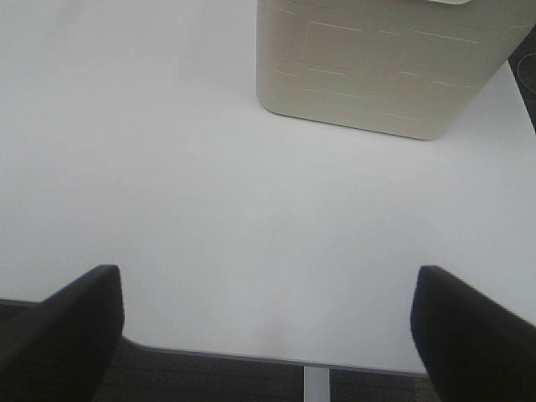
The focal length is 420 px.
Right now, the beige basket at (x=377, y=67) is 29 cm from the gripper tips.
